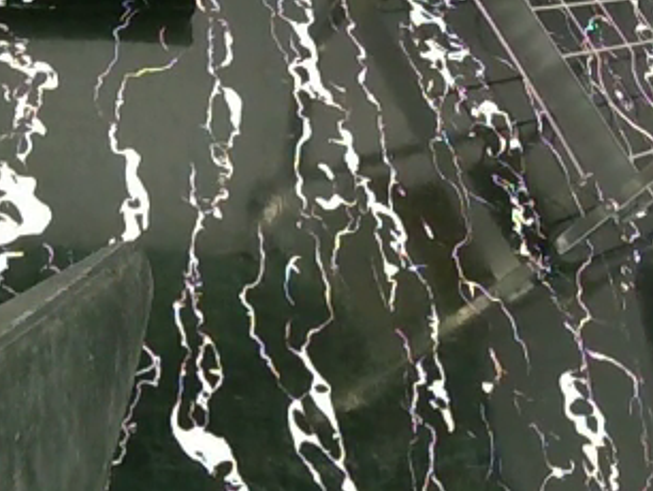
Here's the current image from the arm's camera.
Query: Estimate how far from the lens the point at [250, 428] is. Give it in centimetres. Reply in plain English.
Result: Seen from the camera, the point at [250, 428] lies at a depth of 40.0 centimetres.
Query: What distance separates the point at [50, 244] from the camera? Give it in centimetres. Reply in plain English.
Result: The distance from the camera to the point at [50, 244] is 40.1 centimetres.
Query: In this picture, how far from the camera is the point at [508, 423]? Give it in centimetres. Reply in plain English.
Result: The distance from the camera to the point at [508, 423] is 45.3 centimetres.
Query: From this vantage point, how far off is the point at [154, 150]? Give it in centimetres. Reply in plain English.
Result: The camera is separated from the point at [154, 150] by 44.4 centimetres.
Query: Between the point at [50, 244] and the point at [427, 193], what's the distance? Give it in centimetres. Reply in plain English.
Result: distance from the point at [50, 244] to the point at [427, 193] is roughly 21.6 centimetres
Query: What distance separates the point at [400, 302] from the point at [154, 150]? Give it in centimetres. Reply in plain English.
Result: The point at [400, 302] and the point at [154, 150] sit about 15.4 centimetres from each other.
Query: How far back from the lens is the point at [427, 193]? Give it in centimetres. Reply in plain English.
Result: The z-distance from the camera to the point at [427, 193] is 50.2 centimetres.
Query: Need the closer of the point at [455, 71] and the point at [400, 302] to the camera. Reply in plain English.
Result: Of the point at [455, 71] and the point at [400, 302], the lower depth value goes to the point at [400, 302].
